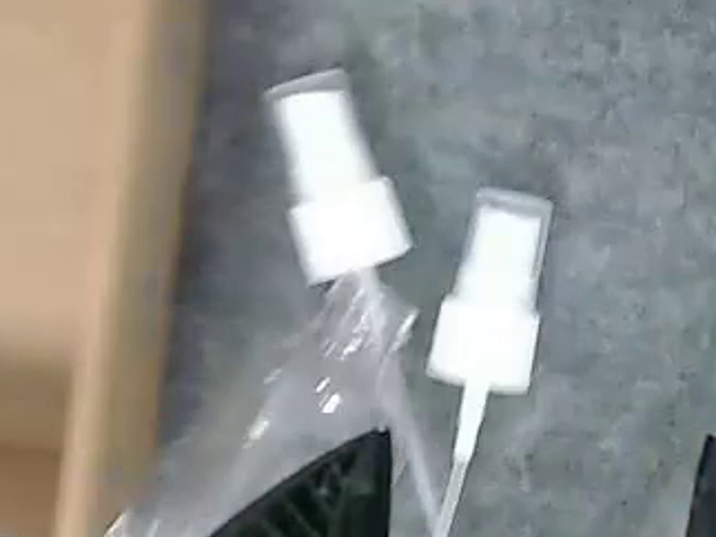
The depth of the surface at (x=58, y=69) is 24.8 cm.
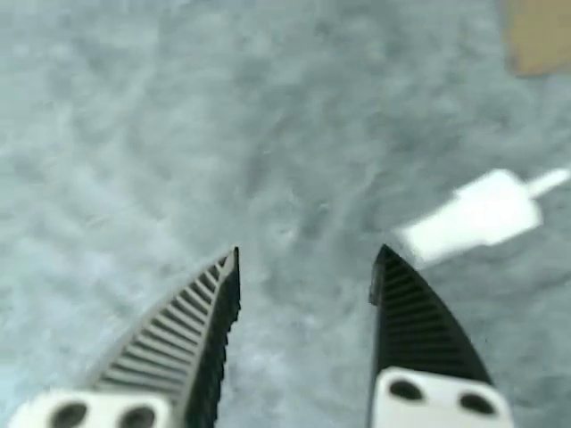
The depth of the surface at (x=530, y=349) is 14.9 cm.
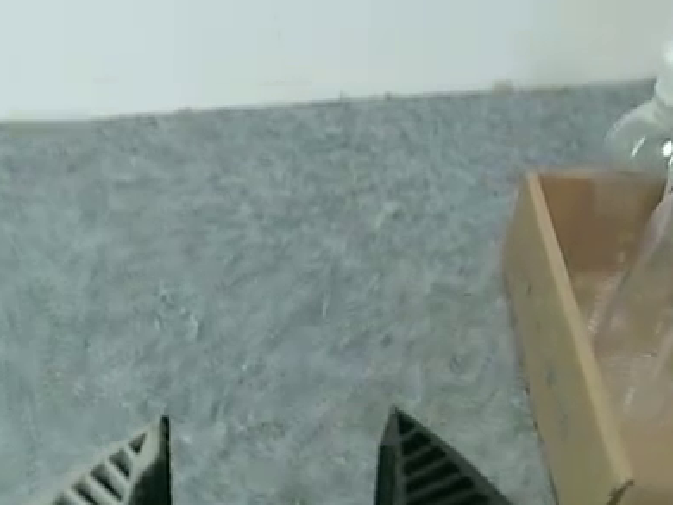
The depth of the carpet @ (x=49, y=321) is 36.1 cm.
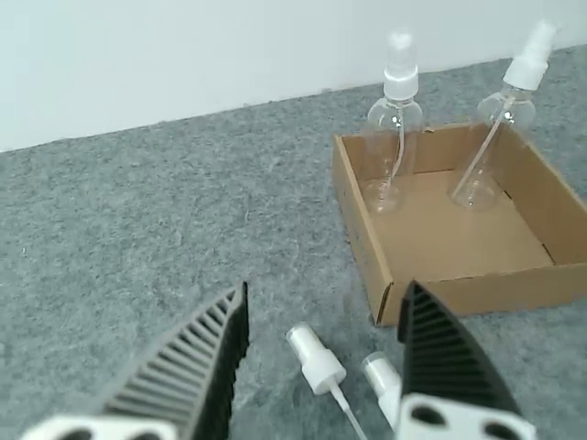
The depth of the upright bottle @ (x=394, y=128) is 29.4 cm.
